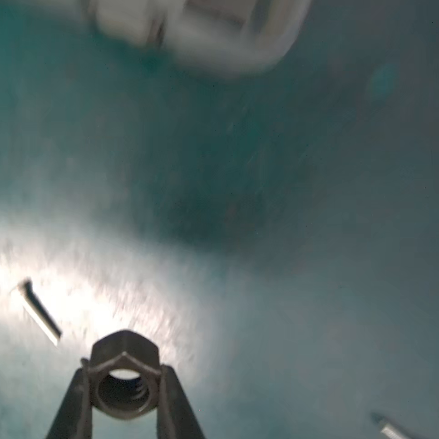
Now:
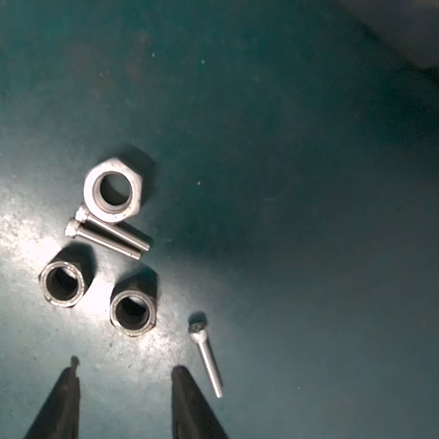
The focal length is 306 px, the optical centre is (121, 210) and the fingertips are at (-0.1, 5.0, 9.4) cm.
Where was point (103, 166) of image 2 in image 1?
out of view
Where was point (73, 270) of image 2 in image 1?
out of view
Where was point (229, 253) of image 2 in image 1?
[21, 218]
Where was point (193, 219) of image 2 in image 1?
out of view
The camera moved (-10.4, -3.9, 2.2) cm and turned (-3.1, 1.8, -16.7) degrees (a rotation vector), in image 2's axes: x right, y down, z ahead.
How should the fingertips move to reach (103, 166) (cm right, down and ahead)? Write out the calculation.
In image 1: out of view, so can't triangulate
Depth by eye ≈ 12.6 cm
Right of the camera = (x - centre x) · depth / focal length = (103 - 121) · 12.6 / 306 = -0.7 cm
Down from the camera = (y - centre y) · depth / focal length = (166 - 210) · 12.6 / 306 = -1.8 cm
From the fingertips = (right, down, depth) - fingertips = (-0.7, -1.8, 12.6) - (-0.1, 5.0, 9.4) = (-0.6, -6.8, 3.2) cm
Is that point where the fingertips would close? no
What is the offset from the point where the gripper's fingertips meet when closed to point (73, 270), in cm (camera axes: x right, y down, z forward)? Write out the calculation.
In image 1: out of view, so can't triangulate
Depth by eye ≈ 13.4 cm
Right of the camera = (x - centre x) · depth / focal length = (73 - 121) · 13.4 / 306 = -2.1 cm
Down from the camera = (y - centre y) · depth / focal length = (270 - 210) · 13.4 / 306 = 2.6 cm
From the fingertips = (right, down, depth) - fingertips = (-2.1, 2.6, 13.4) - (-0.1, 5.0, 9.4) = (-2.0, -2.4, 4.0) cm
Is that point where the fingertips would close? no
